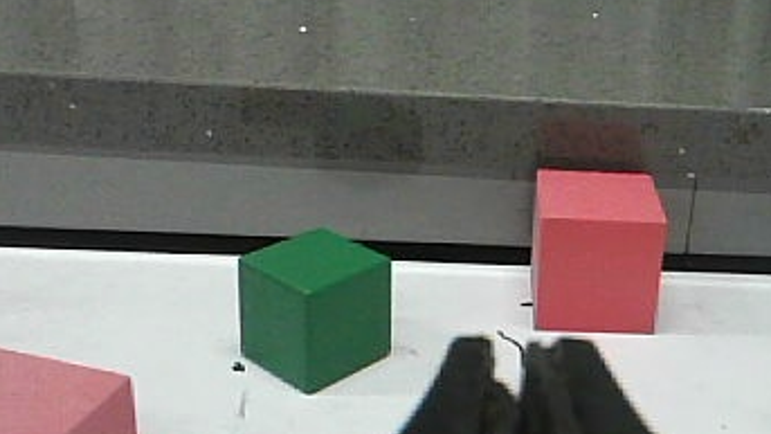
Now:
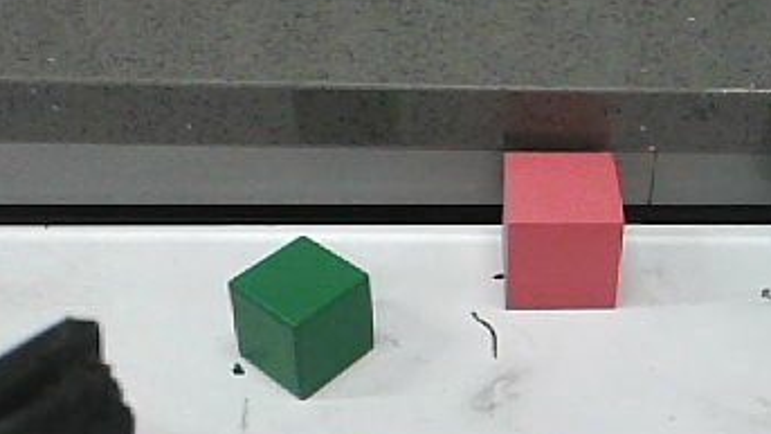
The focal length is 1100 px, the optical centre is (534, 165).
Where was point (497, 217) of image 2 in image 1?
[525, 255]
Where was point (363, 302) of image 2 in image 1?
[382, 293]
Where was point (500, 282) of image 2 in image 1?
[527, 308]
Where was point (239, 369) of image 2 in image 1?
[239, 367]
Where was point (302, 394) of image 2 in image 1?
[308, 389]
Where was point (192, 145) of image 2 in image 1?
[208, 158]
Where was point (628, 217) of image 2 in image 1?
[664, 265]
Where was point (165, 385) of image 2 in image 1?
[155, 377]
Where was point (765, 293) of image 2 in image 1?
out of view
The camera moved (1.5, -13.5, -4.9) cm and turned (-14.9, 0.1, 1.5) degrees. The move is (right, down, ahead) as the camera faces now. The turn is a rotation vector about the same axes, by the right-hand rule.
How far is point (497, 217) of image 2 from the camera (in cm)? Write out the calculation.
Same point in image 1: (525, 255)
Lens distortion: small
Without the rotation = (525, 255) rotated by (14.9, -0.1, -1.5) degrees = (522, -33)
Disparity in y = -33 − 217 = -250 px
Pixels from centre = -33 − 165 = -198 px
Depth = (focal length × move down − pixels from centre × move ahead) / disparity = (1100 × (-13.5) − (-198) × (-4.9)) / (-250) = (-14850 − 970.2) / (-250) = -15820.2 / (-250) = 63.3 cm
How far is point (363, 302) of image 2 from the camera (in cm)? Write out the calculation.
Same point in image 1: (382, 293)
Lens distortion: small
Without the rotation = (382, 293) rotated by (14.9, -0.1, -1.5) degrees = (379, 9)
Disparity in y = 9 − 302 = -293 px
Pixels from centre = 9 − 165 = -156 px
Depth = (focal length × move down − pixels from centre × move ahead) / disparity = (1100 × (-13.5) − (-156) × (-4.9)) / (-293) = (-14850 − 764.4) / (-293) = -15614.4 / (-293) = 53.3 cm
